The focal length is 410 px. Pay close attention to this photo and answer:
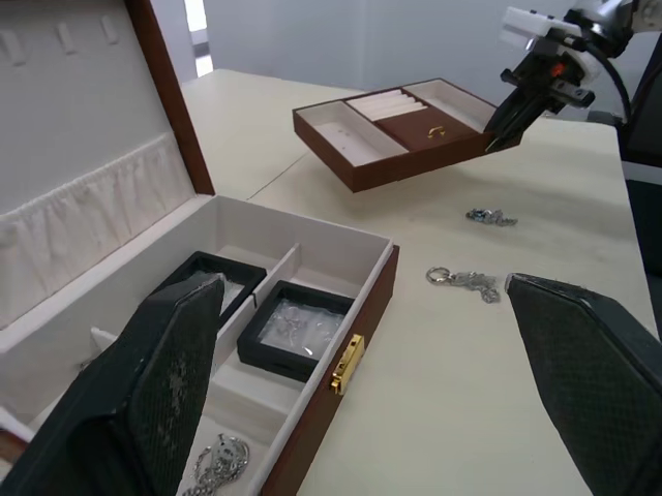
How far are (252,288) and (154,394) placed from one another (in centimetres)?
24.7

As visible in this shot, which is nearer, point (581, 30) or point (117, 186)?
point (117, 186)

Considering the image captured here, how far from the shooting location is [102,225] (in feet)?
0.919

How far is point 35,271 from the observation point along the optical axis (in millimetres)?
244

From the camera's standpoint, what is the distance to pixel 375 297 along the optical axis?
281mm

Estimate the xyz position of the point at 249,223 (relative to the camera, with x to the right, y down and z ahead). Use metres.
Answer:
(-0.070, -0.020, 0.348)

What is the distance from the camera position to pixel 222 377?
268 millimetres

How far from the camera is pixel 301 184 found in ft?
1.591

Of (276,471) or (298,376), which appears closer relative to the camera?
(276,471)

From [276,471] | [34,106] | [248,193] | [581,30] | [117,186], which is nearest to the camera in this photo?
[276,471]

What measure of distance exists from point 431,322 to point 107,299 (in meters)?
0.232

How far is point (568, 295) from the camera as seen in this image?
7.9 cm

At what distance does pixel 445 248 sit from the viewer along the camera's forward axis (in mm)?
385

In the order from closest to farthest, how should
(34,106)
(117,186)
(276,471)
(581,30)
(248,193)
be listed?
(276,471)
(34,106)
(117,186)
(581,30)
(248,193)

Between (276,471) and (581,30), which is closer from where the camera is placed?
(276,471)

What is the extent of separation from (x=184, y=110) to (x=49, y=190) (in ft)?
0.382

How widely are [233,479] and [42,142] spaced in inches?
8.87

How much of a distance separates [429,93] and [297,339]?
380 millimetres

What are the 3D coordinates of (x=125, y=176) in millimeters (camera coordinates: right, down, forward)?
(-149, -52, 293)

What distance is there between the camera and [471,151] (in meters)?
0.414

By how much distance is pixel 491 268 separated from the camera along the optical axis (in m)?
0.363

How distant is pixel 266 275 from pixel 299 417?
5.70 inches

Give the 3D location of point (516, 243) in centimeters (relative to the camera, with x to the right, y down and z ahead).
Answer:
(17.9, -0.4, 39.2)
